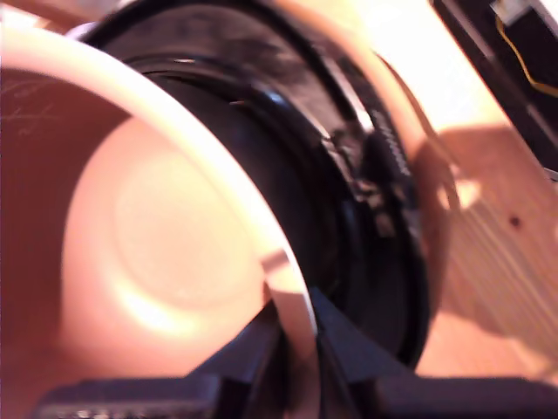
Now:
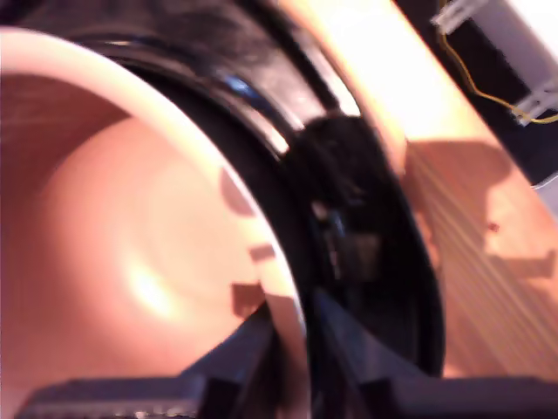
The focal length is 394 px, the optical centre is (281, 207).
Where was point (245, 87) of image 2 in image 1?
[281, 100]
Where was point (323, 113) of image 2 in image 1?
[342, 123]
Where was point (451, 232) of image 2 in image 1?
[474, 225]
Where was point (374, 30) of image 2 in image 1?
[413, 33]
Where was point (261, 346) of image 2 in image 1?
on the gripper
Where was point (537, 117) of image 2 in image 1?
out of view
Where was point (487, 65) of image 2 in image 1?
[547, 58]
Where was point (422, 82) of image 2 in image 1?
[456, 83]
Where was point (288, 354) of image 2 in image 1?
moved
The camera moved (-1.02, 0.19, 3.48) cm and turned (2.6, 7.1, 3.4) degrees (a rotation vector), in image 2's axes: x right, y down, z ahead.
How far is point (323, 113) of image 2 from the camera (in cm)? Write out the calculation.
In image 1: (342, 123)
Lens distortion: small
With the camera's turn undone = (342, 123) rotated by (-2.6, -7.1, -3.4) degrees = (288, 140)
Shift in x = 288 − 323 = -35 px
Pixels from centre = 288 − 281 = 7 px
Depth = (focal length × move right − pixels from centre × move ahead) ÷ shift = (394 × (-1.02) − 7 × 3.48) ÷ (-35) = (-401.88 − 24.36) ÷ (-35) = -426.24 ÷ (-35) = 12.2 cm
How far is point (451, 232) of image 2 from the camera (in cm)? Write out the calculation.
In image 1: (474, 225)
Lens distortion: small
With the camera's turn undone = (474, 225) rotated by (-2.6, -7.1, -3.4) degrees = (418, 232)
Shift in x = 418 − 451 = -33 px
Pixels from centre = 418 − 281 = 137 px
Depth = (focal length × move right − pixels from centre × move ahead) ÷ shift = (394 × (-1.02) − 137 × 3.48) ÷ (-33) = (-401.88 − 476.76) ÷ (-33) = -878.64 ÷ (-33) = 26.6 cm
